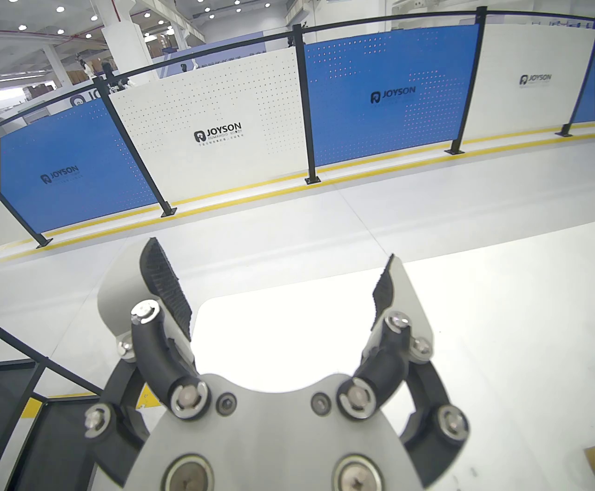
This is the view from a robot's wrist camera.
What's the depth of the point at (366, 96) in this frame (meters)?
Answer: 1.74 meters.
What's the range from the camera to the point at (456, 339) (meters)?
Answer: 0.33 meters.
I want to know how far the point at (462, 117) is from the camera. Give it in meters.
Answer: 1.93 meters.
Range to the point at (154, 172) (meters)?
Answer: 1.90 meters.
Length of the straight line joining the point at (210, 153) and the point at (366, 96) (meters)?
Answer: 1.36 meters.
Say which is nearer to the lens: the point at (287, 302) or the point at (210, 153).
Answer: The point at (287, 302).
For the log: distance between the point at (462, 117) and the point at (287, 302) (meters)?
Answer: 2.58 meters.
